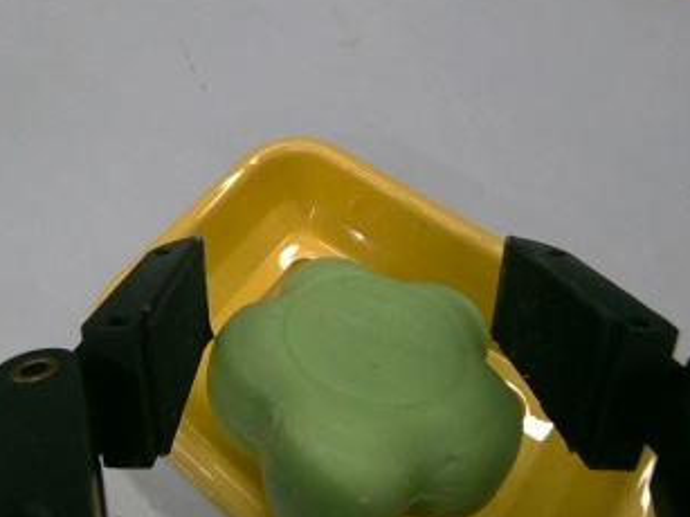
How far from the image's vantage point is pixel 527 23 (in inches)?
8.98

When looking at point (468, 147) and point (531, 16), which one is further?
point (531, 16)

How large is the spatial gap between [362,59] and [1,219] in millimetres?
162

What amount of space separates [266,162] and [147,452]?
94mm

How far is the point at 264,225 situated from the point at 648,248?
129 mm

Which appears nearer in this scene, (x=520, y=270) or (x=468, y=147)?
(x=520, y=270)

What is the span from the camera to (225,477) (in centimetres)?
10.2

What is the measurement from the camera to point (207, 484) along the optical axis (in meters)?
0.10

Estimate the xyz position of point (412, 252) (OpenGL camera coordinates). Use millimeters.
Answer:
(19, 2, -145)

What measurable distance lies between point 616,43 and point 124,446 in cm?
24.6

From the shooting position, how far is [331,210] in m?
0.15

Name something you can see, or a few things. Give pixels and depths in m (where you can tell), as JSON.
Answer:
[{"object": "green flower-shaped soap", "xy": [362, 398]}, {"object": "yellow dish", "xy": [306, 187], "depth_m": 0.153}]

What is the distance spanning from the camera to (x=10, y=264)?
0.17 m

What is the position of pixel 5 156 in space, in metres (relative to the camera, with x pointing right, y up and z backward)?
(-0.139, 0.042, -0.189)

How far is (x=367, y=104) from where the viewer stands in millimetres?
203

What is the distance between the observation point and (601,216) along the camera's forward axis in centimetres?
17.7

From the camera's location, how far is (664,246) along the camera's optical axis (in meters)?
0.17

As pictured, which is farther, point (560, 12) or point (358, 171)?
point (560, 12)
